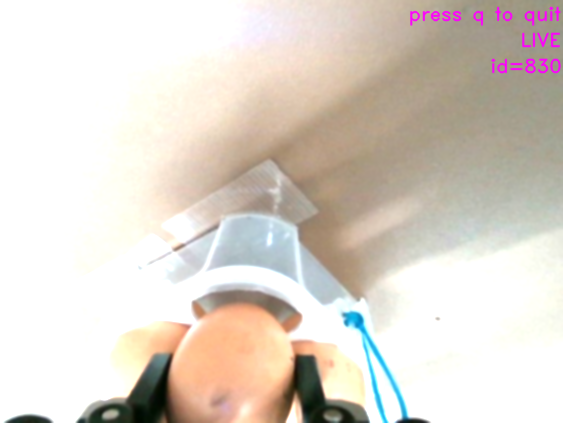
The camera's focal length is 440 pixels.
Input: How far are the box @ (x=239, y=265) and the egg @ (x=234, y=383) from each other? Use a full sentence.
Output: The direct distance between the box @ (x=239, y=265) and the egg @ (x=234, y=383) works out to 3.9 centimetres.
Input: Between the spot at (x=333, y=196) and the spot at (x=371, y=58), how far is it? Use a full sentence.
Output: A string stretched from the spot at (x=371, y=58) to the spot at (x=333, y=196) would measure 5.2 centimetres.
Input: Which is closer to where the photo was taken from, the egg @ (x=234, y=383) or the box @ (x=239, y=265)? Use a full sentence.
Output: The egg @ (x=234, y=383) and the box @ (x=239, y=265) differ in depth, and the closer of them is the egg.
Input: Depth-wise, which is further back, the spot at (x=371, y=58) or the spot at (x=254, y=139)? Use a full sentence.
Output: Of the spot at (x=371, y=58) and the spot at (x=254, y=139), the more distant from the viewpoint is the spot at (x=254, y=139).
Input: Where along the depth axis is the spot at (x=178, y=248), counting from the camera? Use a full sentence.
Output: From where the picture was taken, the spot at (x=178, y=248) is about 18.7 centimetres away.
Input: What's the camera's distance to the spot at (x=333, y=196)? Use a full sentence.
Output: From the lens, the spot at (x=333, y=196) is about 16.2 centimetres away.
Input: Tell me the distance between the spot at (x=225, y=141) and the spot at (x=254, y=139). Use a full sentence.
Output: The Euclidean distance from the spot at (x=225, y=141) to the spot at (x=254, y=139) measures 1.0 centimetres.
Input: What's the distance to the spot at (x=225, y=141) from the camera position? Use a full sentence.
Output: The spot at (x=225, y=141) appears at a camera distance of 14.9 centimetres.
